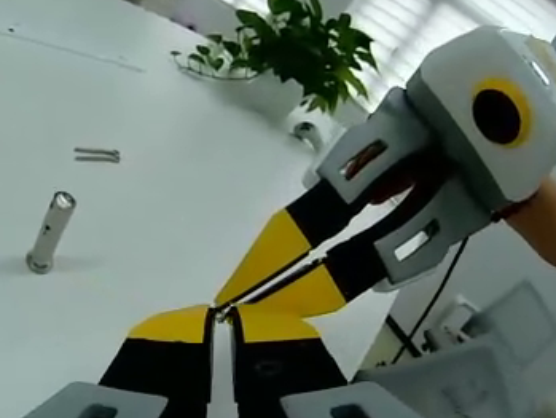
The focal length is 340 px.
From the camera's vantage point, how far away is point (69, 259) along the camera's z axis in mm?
196

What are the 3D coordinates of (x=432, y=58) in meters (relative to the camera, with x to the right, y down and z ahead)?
(0.067, -0.058, 0.120)

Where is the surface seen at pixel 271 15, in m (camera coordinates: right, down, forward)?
(-0.001, -0.534, 0.830)

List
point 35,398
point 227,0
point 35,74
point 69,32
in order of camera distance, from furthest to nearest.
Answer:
point 227,0
point 69,32
point 35,74
point 35,398

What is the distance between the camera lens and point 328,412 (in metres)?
0.058

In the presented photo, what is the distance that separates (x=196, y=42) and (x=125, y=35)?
52.6 cm

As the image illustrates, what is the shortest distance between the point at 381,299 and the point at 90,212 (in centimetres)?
44.1

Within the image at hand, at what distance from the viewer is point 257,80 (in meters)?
0.816

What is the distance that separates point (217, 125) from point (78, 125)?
30.7cm

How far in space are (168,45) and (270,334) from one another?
89.5 centimetres

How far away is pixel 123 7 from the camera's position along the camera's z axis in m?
0.832

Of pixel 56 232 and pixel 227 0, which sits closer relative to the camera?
pixel 56 232

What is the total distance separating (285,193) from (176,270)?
318mm

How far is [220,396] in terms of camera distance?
206 millimetres

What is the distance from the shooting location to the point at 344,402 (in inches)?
2.40

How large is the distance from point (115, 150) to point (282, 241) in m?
0.256

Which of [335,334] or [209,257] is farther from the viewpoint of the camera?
[335,334]

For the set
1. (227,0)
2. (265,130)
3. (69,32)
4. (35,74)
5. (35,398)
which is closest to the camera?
(35,398)

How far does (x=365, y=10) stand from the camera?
93.47 inches

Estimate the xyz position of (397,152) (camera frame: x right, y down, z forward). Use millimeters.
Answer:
(55, -24, 145)

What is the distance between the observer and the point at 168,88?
0.552 meters

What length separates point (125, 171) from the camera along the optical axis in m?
0.307
